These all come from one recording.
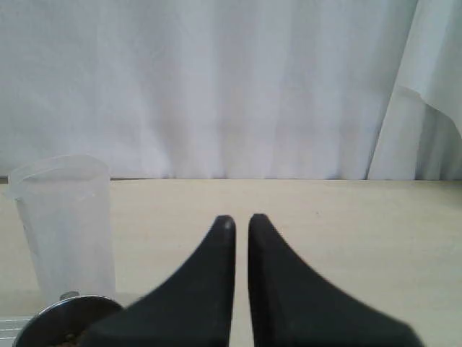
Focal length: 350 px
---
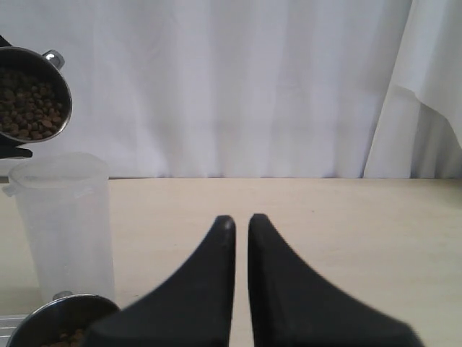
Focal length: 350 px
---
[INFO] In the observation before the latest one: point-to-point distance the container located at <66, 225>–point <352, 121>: 0.56 m
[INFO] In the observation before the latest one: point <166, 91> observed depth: 0.66 m
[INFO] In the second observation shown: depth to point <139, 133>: 0.70 m
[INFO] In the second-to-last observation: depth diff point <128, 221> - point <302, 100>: -0.10 m
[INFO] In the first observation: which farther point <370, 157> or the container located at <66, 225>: point <370, 157>
